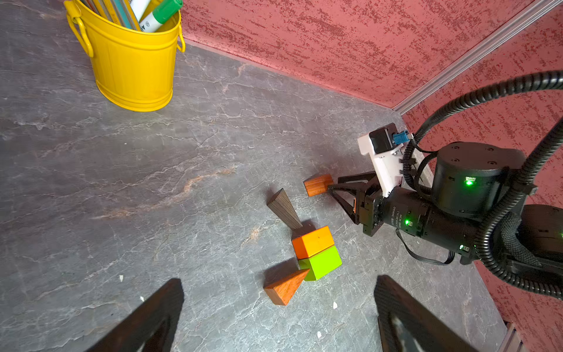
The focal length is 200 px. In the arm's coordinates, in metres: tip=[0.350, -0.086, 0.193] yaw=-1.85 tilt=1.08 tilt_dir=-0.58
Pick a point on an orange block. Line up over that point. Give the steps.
Orange block: at (313, 242)
Where the gripper would land: (203, 294)
Error right in the picture ≈ 0.147 m
Error up in the picture ≈ 0.065 m
Picture right, in the arm's axes = (cos(yaw), sin(yaw)) = (cos(-1.85), sin(-1.85)) = (-0.276, -0.961)
Picture up, in the arm's axes = (-sin(yaw), cos(yaw)) = (0.961, -0.276)
Move = error right · picture right + error up · picture up = 0.147 · (-0.276, -0.961) + 0.065 · (0.961, -0.276) = (0.022, -0.159) m
Goal = tip + move = (0.350, -0.086) + (0.022, -0.159) = (0.372, -0.245) m
Distance to move = √(0.022² + (-0.159)²) = 0.161 m
Lined up before moving (within 0.02 m)? 0.161 ≥ 0.02, so no
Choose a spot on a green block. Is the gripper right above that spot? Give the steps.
Green block: at (325, 260)
Where the gripper would land: (203, 294)
Error right in the picture ≈ 0.168 m
Error up in the picture ≈ 0.043 m
Picture right, in the arm's axes = (cos(yaw), sin(yaw)) = (cos(-1.85), sin(-1.85)) = (-0.276, -0.961)
Picture up, in the arm's axes = (-sin(yaw), cos(yaw)) = (0.961, -0.276)
Move = error right · picture right + error up · picture up = 0.168 · (-0.276, -0.961) + 0.043 · (0.961, -0.276) = (-0.005, -0.173) m
Goal = tip + move = (0.350, -0.086) + (-0.005, -0.173) = (0.345, -0.259) m
Distance to move = √((-0.005)² + (-0.173)²) = 0.173 m
Lined up (within 0.02 m)? 0.173 ≥ 0.02, so no
